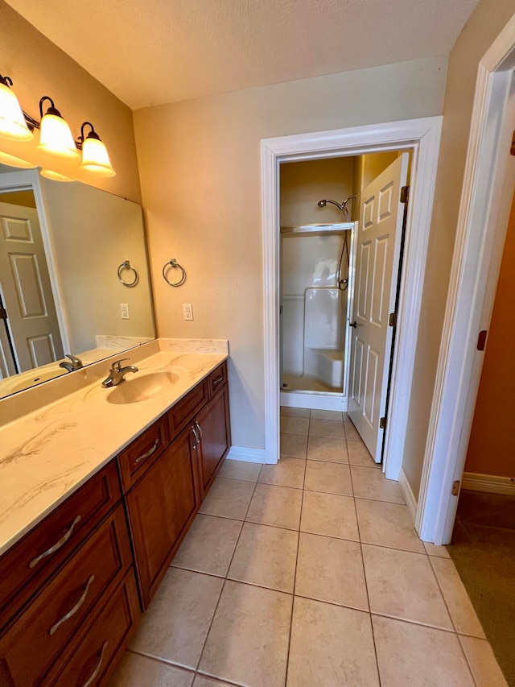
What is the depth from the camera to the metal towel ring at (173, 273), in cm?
184.2
